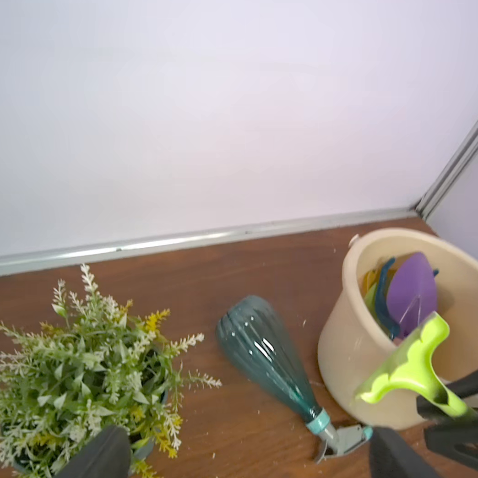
After mirroring the image top-to-bottom, on which side of the gripper, right or left, would the plant at (x=80, y=362) sit?
Answer:
Left
From the middle of the image, which direction, left or right, should a sideways sweep go so that it meets the bucket at (x=343, y=340) on its way to the border?
Answer:
Right
Suppose the plant at (x=80, y=362) was the goal and the gripper had been traveling to the left as the camera sees it. Has it overshot or stopped short?
Answer:
Stopped short
